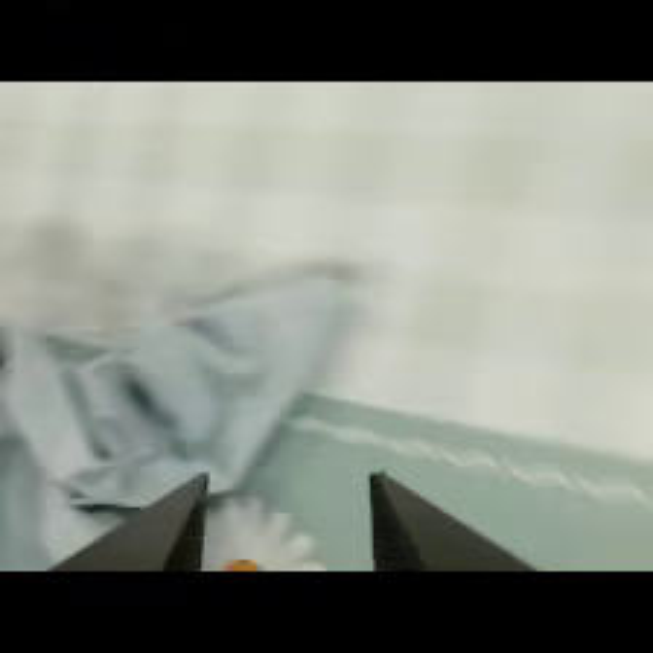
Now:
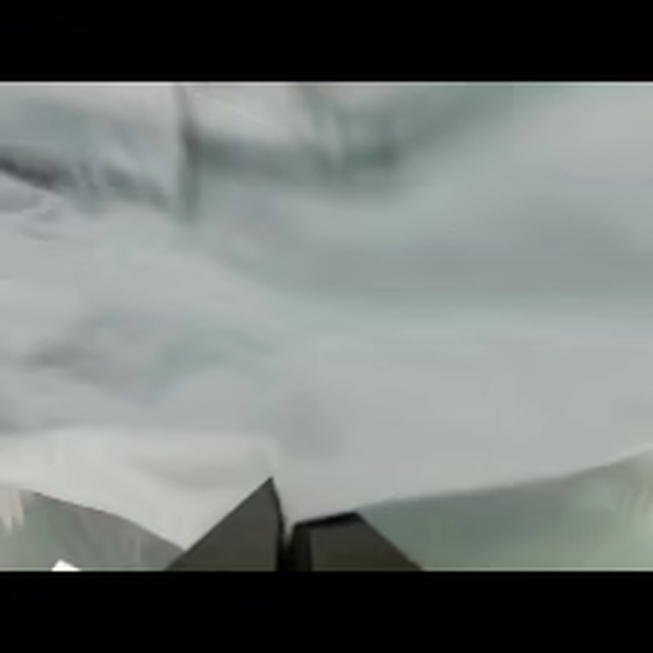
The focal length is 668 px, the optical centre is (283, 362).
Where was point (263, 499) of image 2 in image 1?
on the gripper
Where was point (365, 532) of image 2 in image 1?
on the gripper
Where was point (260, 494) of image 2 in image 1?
on the gripper
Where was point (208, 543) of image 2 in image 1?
on the gripper
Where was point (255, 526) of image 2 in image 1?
on the gripper
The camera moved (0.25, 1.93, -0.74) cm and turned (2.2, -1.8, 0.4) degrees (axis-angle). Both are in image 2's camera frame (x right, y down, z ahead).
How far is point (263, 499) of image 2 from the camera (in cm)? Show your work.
In image 1: it moves with the camera, so can't triangulate
Depth by eye ~ 17.1 cm
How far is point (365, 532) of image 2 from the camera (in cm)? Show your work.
In image 1: it moves with the camera, so can't triangulate
Depth by eye ~ 15.1 cm
